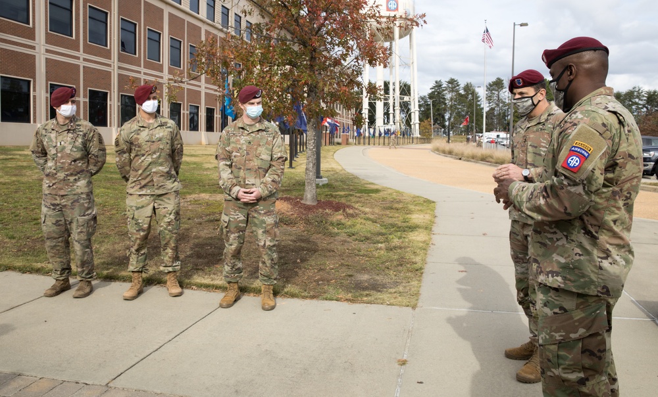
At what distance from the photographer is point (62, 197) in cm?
553

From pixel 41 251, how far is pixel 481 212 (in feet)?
26.8

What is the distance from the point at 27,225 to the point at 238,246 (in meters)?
5.29

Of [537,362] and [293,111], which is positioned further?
[293,111]

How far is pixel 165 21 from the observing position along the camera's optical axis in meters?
37.8

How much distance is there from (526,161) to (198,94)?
40.8 m

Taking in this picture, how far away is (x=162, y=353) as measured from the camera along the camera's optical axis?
13.9 ft

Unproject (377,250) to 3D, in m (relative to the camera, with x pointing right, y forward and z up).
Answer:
(0.69, 7.90, -0.74)

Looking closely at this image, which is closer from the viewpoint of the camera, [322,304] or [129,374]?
[129,374]

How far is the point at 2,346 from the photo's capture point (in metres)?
4.31

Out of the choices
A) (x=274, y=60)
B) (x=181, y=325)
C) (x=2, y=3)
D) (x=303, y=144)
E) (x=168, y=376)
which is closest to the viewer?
(x=168, y=376)

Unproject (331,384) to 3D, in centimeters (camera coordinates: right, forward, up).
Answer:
(2, 376, -127)

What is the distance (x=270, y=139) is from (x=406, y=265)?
8.90 ft

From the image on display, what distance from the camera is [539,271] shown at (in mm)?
2656

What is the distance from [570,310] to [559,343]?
16cm

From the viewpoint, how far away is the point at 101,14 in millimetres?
32156

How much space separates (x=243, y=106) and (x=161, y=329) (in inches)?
86.4

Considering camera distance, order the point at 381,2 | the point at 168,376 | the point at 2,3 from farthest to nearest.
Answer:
the point at 381,2, the point at 2,3, the point at 168,376

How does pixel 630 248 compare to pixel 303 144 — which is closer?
pixel 630 248

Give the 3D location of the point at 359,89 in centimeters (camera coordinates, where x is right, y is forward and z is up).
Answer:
(63, 1125, 222)

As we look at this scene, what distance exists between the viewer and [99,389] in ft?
12.0

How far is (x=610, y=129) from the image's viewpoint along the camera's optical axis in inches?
92.7

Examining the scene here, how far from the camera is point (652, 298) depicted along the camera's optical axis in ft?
19.0
